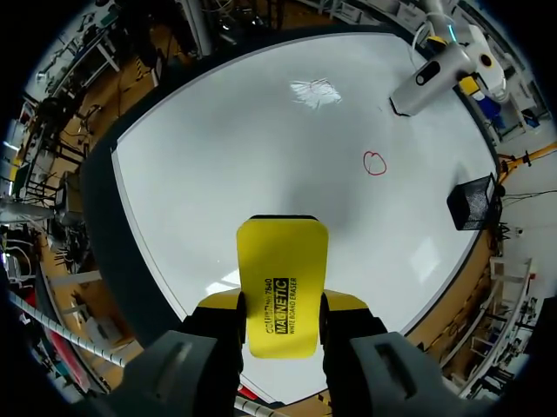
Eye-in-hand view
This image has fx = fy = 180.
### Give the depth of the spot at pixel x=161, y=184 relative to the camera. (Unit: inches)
The depth is 8.7 inches.

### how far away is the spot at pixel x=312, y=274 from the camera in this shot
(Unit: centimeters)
It's about 9.2 centimeters away.

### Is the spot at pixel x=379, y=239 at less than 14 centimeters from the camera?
No

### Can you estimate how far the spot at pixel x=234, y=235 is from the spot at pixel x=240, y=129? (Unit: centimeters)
Approximately 14.6 centimeters.

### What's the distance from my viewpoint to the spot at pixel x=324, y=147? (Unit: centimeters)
The camera is 23.6 centimeters from the spot at pixel x=324, y=147.

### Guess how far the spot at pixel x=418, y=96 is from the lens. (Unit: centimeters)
The spot at pixel x=418, y=96 sits about 19.2 centimeters away.

